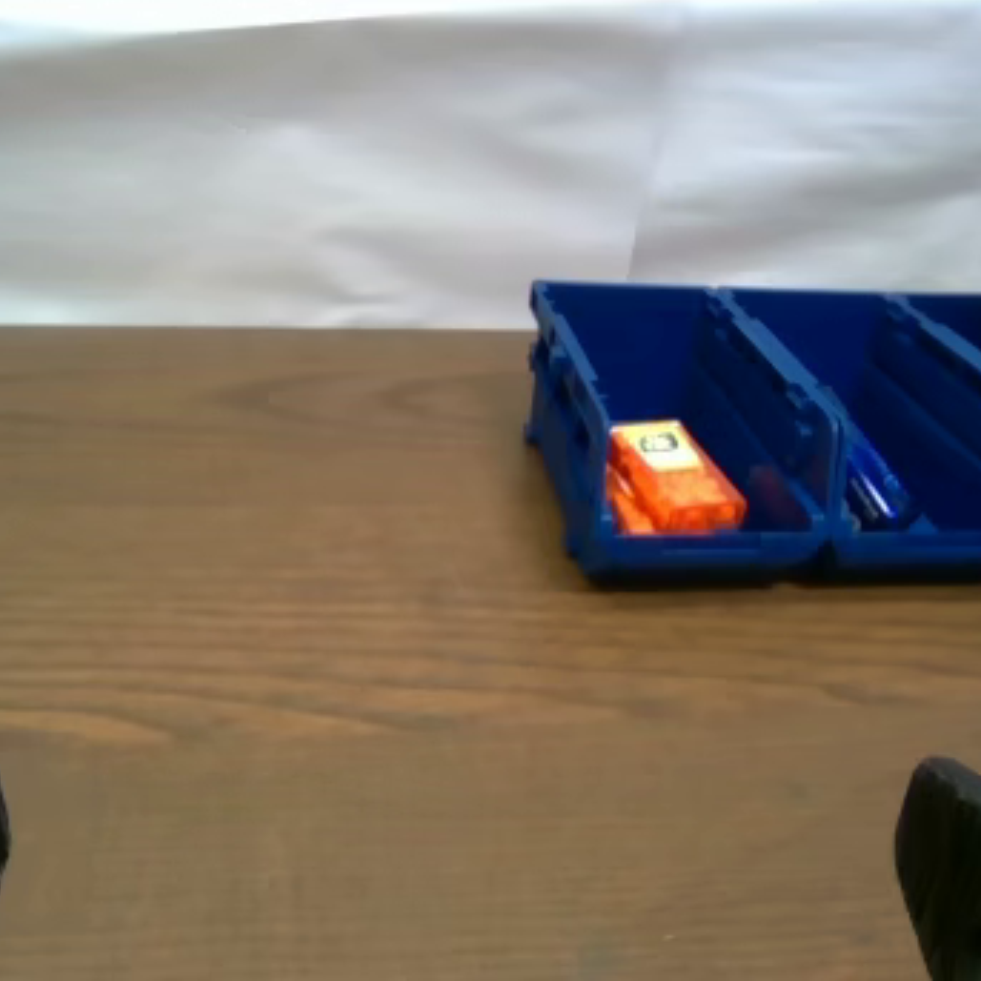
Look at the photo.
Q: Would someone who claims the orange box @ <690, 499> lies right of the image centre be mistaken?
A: no
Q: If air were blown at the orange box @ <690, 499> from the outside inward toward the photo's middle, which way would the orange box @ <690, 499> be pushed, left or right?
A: left
